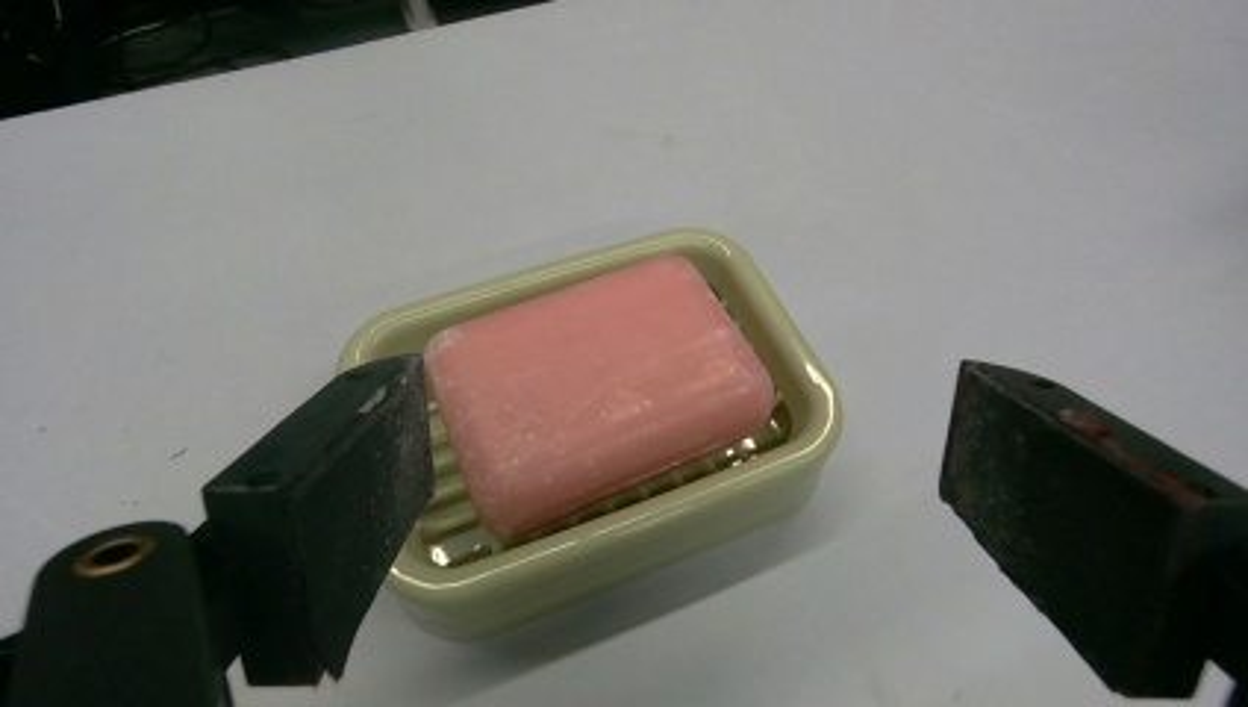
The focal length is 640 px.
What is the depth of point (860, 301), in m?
0.224
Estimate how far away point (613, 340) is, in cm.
15.9
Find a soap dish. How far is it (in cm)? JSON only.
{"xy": [475, 584], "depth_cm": 14.0}
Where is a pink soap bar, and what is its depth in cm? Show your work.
Pixel: (604, 381)
Edges: (454, 444), (738, 331)
Span in pixels = √((738 - 454)² + (444 - 331)²) = 306 px
True span ≈ 7.4 cm
Depth = focal length · true span / span in pixels = 640 · 7.4 / 306 = 15.5 cm
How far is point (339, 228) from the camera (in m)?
0.238
